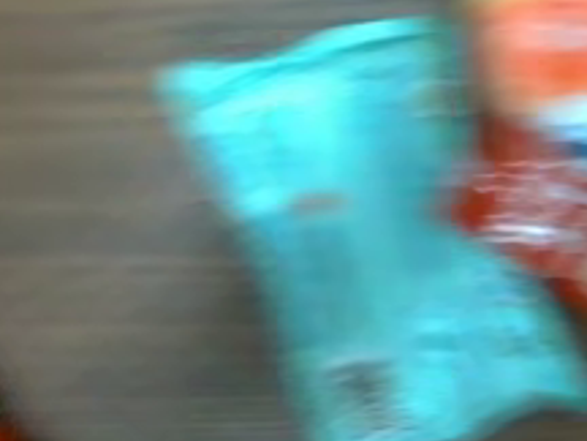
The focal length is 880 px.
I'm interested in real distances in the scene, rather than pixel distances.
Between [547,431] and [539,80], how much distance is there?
0.11 m

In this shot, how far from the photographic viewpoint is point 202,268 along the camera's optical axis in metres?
0.27

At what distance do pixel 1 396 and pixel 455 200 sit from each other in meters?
0.15

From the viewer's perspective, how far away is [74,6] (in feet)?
0.87

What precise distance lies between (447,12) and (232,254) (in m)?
0.10

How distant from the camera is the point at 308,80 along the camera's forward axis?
0.24 metres

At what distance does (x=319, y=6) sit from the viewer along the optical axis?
0.865 ft

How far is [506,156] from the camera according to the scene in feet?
0.79

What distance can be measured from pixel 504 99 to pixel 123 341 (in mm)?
135

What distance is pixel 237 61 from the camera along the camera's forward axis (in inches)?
10.47

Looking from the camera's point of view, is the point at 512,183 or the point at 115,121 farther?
the point at 115,121

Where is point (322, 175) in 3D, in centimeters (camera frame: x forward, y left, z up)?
(24.6, -0.8, 1.3)

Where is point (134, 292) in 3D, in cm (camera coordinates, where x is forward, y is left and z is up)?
(27.4, 4.9, -2.2)

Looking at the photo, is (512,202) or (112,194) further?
(112,194)

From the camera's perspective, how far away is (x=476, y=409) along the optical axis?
255 millimetres

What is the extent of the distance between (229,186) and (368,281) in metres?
0.05

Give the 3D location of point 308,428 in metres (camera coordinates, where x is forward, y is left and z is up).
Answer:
(0.276, -0.004, -0.064)

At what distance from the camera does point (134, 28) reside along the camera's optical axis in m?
0.27

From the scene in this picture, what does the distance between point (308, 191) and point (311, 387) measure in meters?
0.07

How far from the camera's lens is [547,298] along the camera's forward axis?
0.885 feet

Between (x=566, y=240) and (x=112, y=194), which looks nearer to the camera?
(x=566, y=240)
